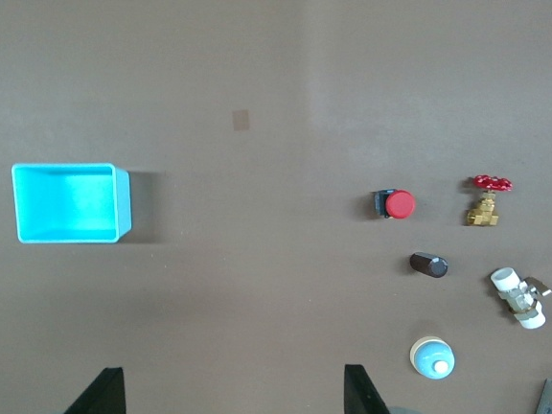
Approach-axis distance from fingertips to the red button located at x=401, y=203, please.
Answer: About 34.0 centimetres.
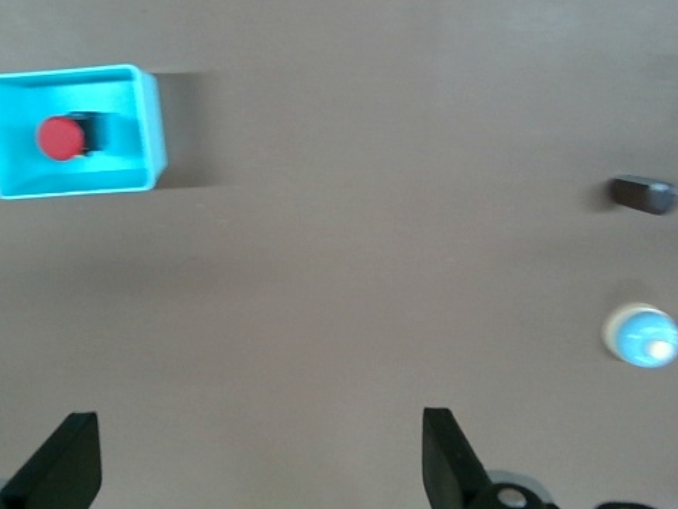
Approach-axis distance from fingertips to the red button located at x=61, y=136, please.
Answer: About 30.8 centimetres.
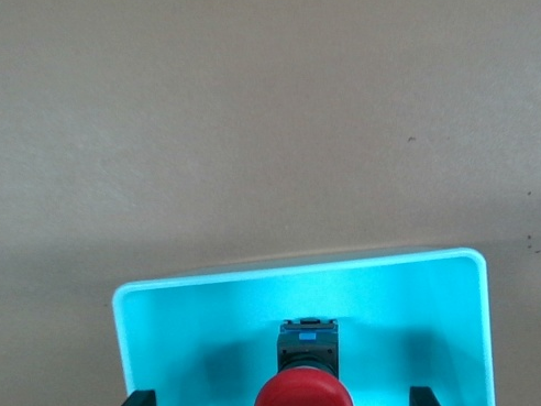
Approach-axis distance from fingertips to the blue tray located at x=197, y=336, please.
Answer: About 6.3 centimetres.
